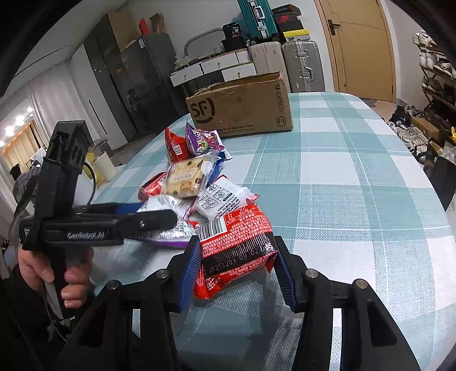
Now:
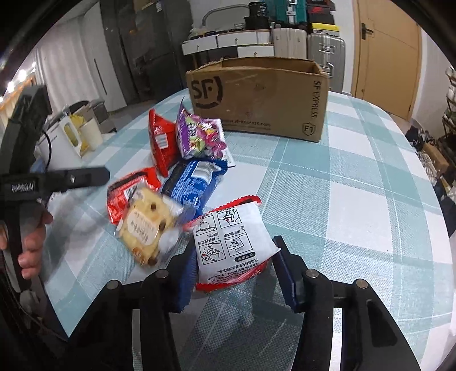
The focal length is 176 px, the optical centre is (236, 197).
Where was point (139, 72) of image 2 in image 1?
[135, 109]
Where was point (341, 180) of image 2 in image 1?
[310, 149]
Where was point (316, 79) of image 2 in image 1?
[275, 83]
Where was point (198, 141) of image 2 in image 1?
[203, 143]
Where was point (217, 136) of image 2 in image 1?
[216, 140]
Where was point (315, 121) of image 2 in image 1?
[283, 114]
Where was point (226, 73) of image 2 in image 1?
[214, 93]
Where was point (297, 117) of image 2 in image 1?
[270, 115]
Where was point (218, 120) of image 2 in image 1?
[215, 131]
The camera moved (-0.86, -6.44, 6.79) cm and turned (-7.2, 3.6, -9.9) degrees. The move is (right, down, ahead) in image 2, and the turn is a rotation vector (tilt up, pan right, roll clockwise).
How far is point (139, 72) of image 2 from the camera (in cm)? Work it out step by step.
In image 1: (135, 109)
Lens distortion: too large to triangulate
Estimated depth ≈ 169.2 cm
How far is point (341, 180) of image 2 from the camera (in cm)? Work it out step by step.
In image 1: (310, 149)
Lens distortion: too large to triangulate
Estimated depth ≈ 17.2 cm
